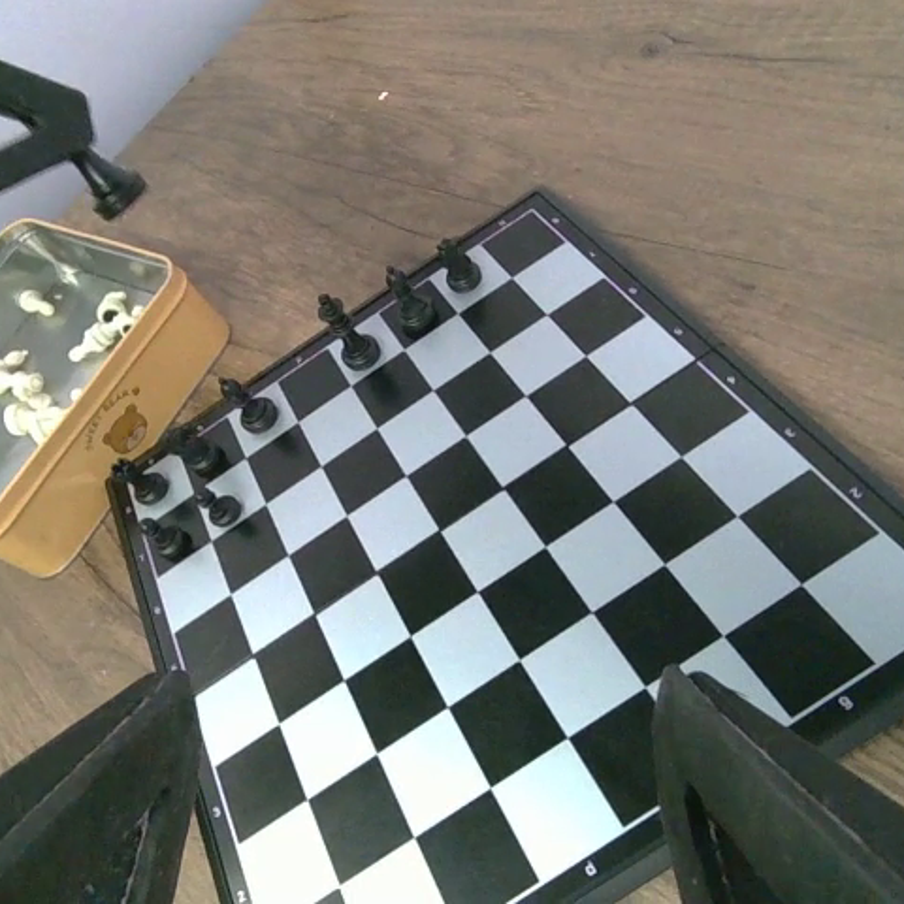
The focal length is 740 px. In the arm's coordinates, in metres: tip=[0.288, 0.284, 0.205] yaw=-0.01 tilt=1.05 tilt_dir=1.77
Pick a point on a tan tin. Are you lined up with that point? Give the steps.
Tan tin: at (115, 424)
Spot straight below the gripper: (608, 840)
Gap right in the image ≈ -0.229 m
Gap up in the image ≈ 0.200 m
Image right, in the arm's axes = (cos(yaw), sin(yaw)) = (cos(-0.01), sin(-0.01)) = (1.000, -0.010)
Image up, in the arm's axes = (-sin(yaw), cos(yaw)) = (0.010, 1.000)
Move = gap right × image right + gap up × image up = -0.229 × (1.000, -0.010) + 0.200 × (0.010, 1.000) = (-0.227, 0.202) m
New position = tip + move = (0.288, 0.284) + (-0.227, 0.202) = (0.061, 0.486) m
Length of the move = √((-0.227)² + 0.202²) = 0.304 m
Lined up (within 0.02 m)? 0.304 ≥ 0.02, so no
